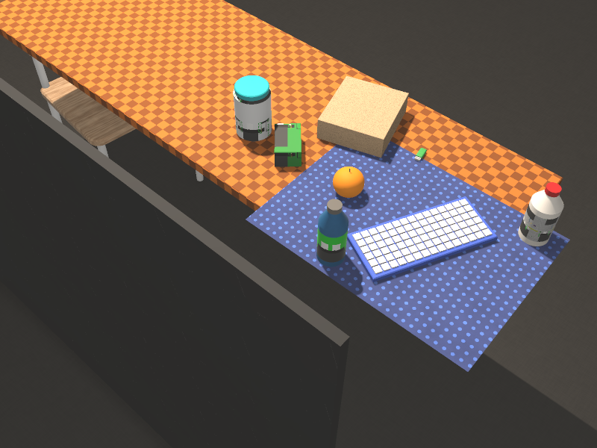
What's the depth to the bottle at pixel <541, 216>?
A. 1.39 metres B. 2.09 metres C. 4.76 metres D. 3.16 metres
Answer:
A.
What's the depth to the box at pixel <287, 145>?
A. 3.32 metres B. 0.36 metres C. 0.76 metres D. 1.58 metres
Answer:
D.
What's the depth to the spot at pixel <374, 148>?
A. 1.61 metres B. 3.18 metres
Answer:
A.
What's the depth to the spot at pixel <586, 301>?
A. 10.73 metres B. 2.48 metres C. 5.16 metres
Answer:
B.
What's the depth to the spot at pixel <465, 236>?
A. 1.45 metres B. 0.71 metres
Answer:
A.
